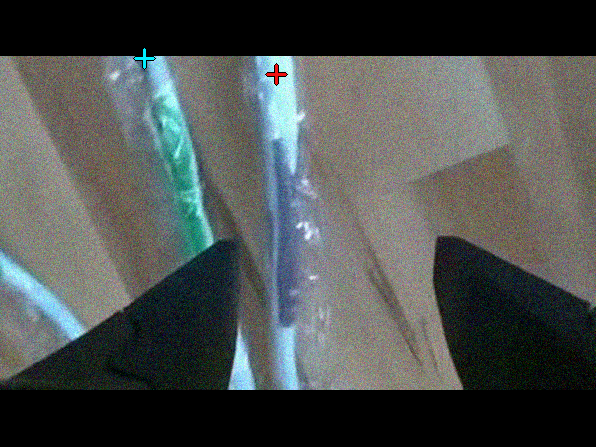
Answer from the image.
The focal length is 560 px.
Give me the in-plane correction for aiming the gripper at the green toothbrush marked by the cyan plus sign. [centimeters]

left 5.5 centimeters / up 2.6 centimeters

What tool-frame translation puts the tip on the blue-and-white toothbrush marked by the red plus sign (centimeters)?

left 1.6 centimeters / up 2.2 centimeters / forward 6.4 centimeters

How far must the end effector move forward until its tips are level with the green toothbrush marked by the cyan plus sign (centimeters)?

6.9 centimeters

